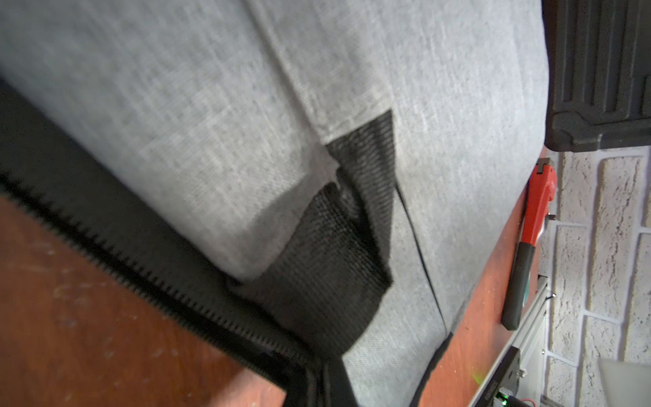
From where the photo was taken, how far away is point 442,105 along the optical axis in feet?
0.341

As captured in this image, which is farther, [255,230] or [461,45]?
[461,45]

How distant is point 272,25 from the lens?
0.196ft

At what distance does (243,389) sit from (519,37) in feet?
0.800

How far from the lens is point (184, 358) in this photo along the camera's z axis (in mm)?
83

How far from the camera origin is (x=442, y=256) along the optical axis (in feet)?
0.436

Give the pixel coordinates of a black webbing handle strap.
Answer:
(338, 275)

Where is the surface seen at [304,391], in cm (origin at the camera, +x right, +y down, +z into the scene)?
(-0.5, 4.8, 6.3)

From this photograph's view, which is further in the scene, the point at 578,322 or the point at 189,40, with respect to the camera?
the point at 578,322

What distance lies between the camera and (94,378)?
69 mm

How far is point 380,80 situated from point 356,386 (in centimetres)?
12.8

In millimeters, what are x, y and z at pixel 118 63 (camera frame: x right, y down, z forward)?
(-44, -29, 50)

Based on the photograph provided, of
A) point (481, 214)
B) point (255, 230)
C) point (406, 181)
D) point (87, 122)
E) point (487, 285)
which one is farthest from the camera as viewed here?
point (487, 285)

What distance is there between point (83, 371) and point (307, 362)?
67 millimetres

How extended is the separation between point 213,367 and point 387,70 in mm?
121

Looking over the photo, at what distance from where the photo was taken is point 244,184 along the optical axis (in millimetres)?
65

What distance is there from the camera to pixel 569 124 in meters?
0.282

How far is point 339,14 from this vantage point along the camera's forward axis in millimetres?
67
